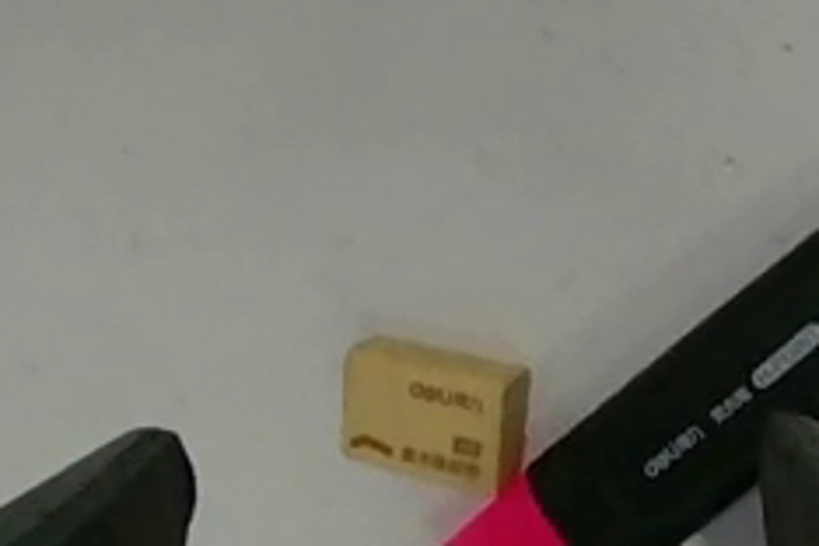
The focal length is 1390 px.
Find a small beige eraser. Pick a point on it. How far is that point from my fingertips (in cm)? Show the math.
Where the fingertips would meet: at (472, 454), depth ≈ 14.9 cm
Small beige eraser: at (439, 414), depth ≈ 25.0 cm
Ahead = object depth - fingertip depth = 25.0 - 14.9 = 10.1 cm
Right of the fingertips ≈ -1.0 cm
Down from the fingertips ≈ 0.6 cm
Distance = √(ahead² + right² + down²) = √(10.1² + (-1.0)² + 0.6²) = 10.2 cm
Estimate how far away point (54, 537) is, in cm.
10.8
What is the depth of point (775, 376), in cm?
22.3
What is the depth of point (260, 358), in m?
0.28
